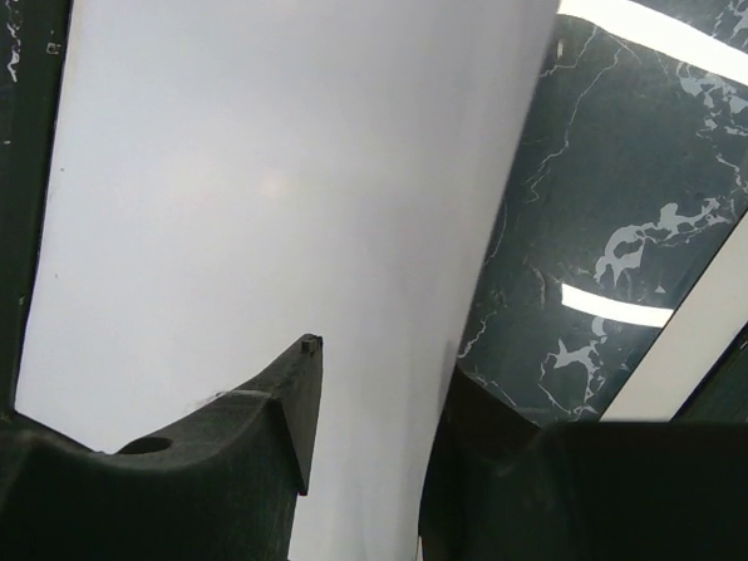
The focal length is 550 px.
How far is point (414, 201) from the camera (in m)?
0.231
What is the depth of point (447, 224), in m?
0.232
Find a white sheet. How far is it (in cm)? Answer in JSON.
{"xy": [272, 165], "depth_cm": 23.8}
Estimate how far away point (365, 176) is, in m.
0.232
